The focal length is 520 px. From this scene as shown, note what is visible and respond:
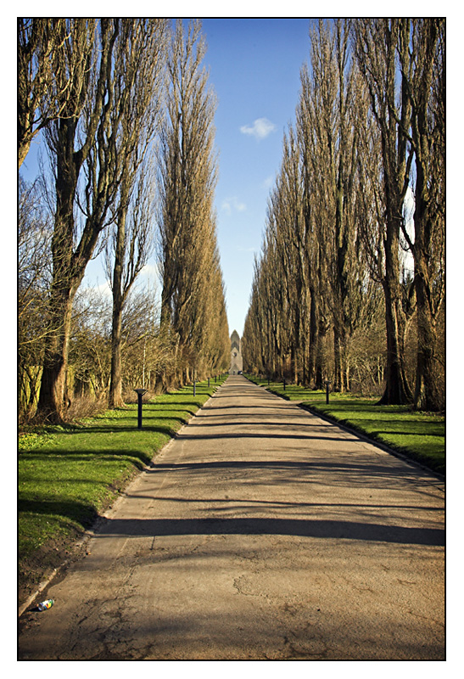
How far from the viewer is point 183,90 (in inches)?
1350

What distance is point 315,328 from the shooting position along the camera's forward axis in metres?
33.0

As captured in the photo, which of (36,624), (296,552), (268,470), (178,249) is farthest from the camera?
(178,249)

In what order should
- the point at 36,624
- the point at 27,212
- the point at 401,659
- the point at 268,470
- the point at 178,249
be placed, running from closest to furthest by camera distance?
the point at 401,659
the point at 36,624
the point at 268,470
the point at 27,212
the point at 178,249

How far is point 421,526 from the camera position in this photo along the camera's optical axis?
5234mm

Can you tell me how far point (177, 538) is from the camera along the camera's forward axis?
5.05 metres

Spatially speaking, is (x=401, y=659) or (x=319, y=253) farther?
(x=319, y=253)

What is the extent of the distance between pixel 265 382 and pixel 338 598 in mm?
53568

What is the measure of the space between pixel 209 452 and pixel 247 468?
1982 mm

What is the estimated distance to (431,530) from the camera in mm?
5098

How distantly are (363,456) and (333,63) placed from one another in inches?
1087

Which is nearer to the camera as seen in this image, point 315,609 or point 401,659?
point 401,659

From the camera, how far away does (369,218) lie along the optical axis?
2047cm

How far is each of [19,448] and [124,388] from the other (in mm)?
15188

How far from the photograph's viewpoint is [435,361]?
1583 cm

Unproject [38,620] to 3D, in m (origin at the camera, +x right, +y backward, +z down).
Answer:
(-1.27, -3.43, 1.85)

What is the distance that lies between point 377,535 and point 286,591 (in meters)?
1.58

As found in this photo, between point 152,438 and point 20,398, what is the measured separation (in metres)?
4.16

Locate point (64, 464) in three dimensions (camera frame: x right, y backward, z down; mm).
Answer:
(-2633, -8211, 1972)

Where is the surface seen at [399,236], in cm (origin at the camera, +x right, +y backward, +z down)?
(589, -1836, -363)

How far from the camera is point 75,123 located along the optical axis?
1398 centimetres

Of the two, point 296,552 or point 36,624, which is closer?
point 36,624

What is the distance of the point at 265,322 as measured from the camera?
210ft
